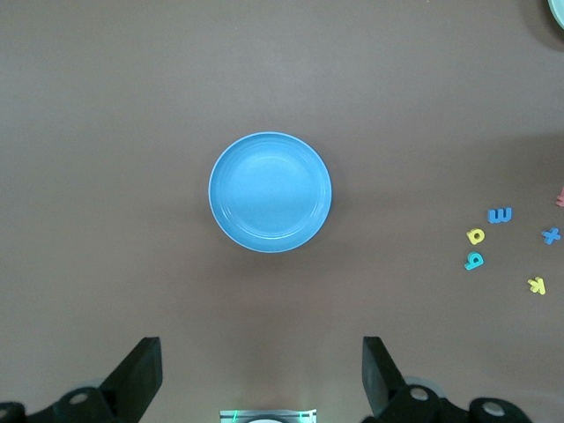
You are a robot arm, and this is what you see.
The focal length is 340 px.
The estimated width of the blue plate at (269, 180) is 19.5 cm.
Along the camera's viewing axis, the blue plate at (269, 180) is 56.2 cm out.
